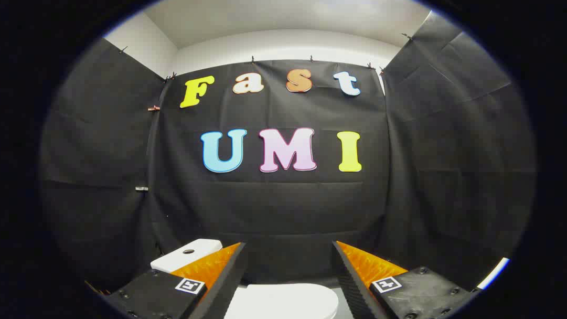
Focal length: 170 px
<question>Is the camera closer to the white cistern near 186,253 than to the point at 235,169?</question>
<answer>yes</answer>
<question>Give me the range from the camera to the point at 296,103.</question>
<answer>1.23 meters or so.</answer>
<question>How much is the distance from the white cistern near 186,253 to the point at 150,150?</question>
<answer>Straight line: 1.03 meters.</answer>
<question>the camera and the point at 365,250 more than 1.8 meters apart?</question>
<answer>no</answer>
<question>Give an estimate of the distance between the point at 296,103 and the point at 235,169.</question>
<answer>~0.70 meters</answer>
<question>Range to the point at 325,246?</question>
<answer>Estimated at 0.95 meters.</answer>
<question>The point at 332,81 and the point at 232,227: which of them is farther from the lens?</question>
<answer>The point at 332,81 is further.</answer>
